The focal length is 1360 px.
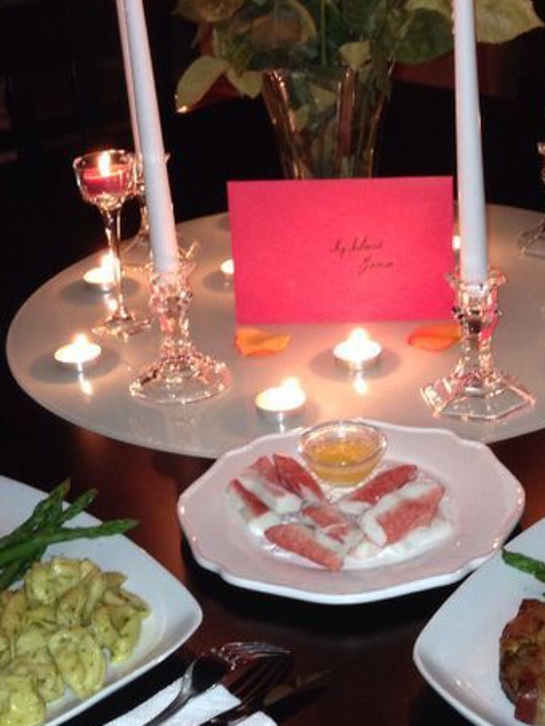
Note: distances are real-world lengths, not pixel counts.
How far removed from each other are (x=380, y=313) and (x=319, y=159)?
168mm

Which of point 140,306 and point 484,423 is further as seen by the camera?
point 140,306

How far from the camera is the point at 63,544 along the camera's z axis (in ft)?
3.30

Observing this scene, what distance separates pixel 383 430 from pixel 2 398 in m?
0.40

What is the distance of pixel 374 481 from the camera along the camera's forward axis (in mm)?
1013

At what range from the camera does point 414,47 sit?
1275mm

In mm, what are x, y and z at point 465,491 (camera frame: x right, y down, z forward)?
(145, 96, 1022)

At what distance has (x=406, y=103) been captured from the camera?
82.3 inches

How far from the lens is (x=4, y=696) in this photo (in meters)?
0.85

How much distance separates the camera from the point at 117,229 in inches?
56.6

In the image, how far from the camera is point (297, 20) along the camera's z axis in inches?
49.9

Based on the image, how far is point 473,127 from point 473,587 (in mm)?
398

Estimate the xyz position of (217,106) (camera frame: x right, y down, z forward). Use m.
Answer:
(-0.09, -0.40, 2.11)

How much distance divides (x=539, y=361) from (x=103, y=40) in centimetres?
116

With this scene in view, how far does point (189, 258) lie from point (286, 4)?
0.93ft

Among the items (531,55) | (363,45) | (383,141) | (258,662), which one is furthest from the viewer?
(531,55)

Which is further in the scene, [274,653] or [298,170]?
[298,170]

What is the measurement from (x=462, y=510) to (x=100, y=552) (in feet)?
0.87

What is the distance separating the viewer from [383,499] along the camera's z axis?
0.99 metres

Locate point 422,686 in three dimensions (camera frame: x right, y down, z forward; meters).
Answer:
(0.10, 0.21, 0.87)

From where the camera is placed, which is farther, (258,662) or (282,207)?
(282,207)

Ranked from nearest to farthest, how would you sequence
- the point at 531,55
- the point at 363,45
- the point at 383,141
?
the point at 363,45 → the point at 383,141 → the point at 531,55

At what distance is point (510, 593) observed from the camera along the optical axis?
2.97 ft
